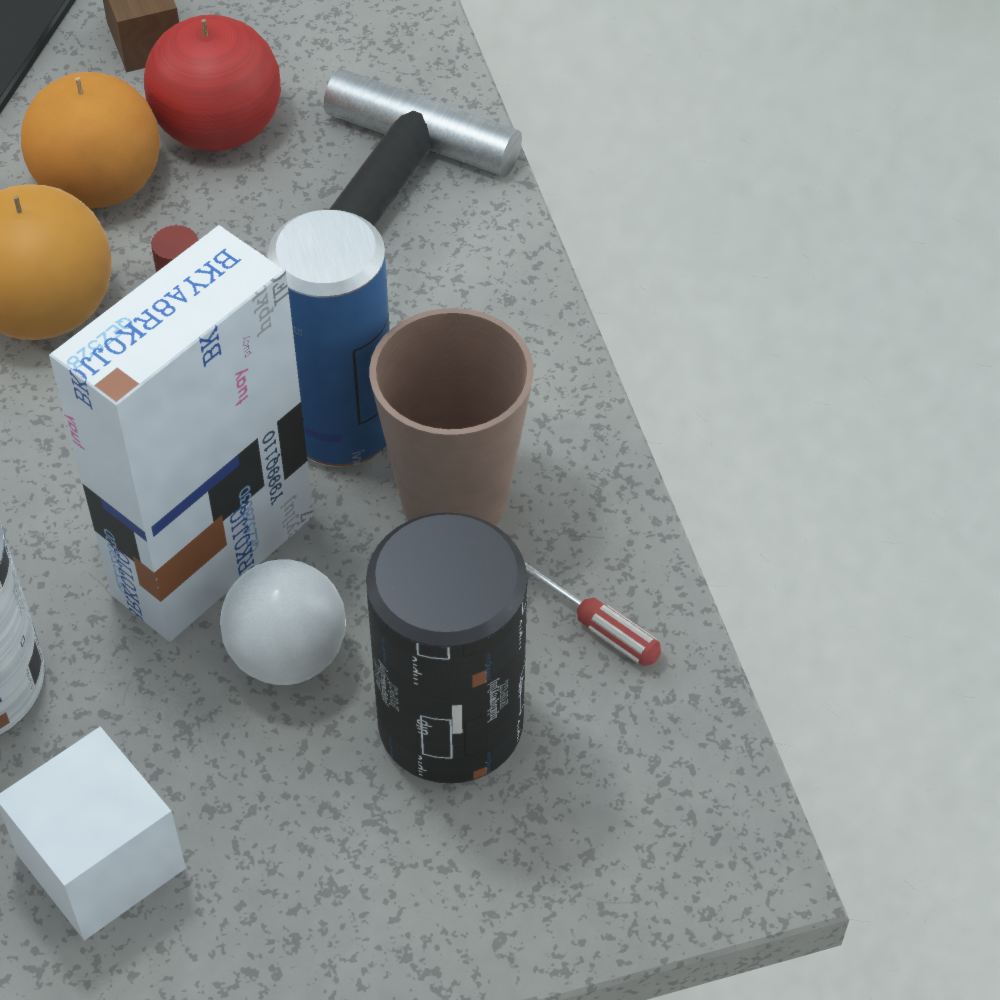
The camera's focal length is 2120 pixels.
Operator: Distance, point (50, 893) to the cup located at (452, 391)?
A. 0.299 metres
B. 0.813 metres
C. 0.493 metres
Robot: A
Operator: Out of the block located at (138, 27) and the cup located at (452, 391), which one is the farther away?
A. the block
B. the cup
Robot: A
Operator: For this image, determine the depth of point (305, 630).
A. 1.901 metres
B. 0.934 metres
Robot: B
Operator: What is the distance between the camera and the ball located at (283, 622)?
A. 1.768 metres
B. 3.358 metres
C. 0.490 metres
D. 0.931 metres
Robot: D
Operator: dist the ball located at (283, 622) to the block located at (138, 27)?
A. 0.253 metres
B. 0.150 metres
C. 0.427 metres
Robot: C
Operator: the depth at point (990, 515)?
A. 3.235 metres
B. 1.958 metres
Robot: B
